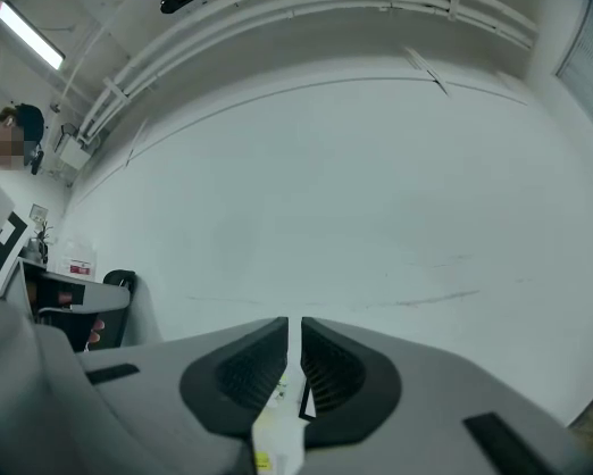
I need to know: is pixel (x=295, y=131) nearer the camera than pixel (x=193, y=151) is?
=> yes
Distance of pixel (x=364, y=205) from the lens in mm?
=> roughly 539 mm
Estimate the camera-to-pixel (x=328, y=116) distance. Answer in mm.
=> roughly 684 mm
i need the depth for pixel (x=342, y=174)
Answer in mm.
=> roughly 587 mm
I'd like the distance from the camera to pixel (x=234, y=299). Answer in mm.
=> roughly 557 mm
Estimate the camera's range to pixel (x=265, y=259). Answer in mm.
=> roughly 570 mm
